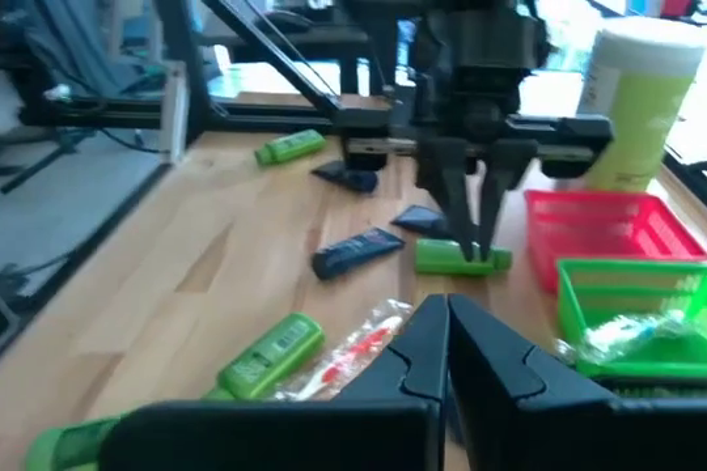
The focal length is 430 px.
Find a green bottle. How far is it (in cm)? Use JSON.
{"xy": [439, 259], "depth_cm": 41.7}
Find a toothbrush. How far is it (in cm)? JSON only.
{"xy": [329, 373], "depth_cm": 32.4}
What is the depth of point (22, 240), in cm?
160.0
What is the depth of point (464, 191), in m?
0.267
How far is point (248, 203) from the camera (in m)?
0.509
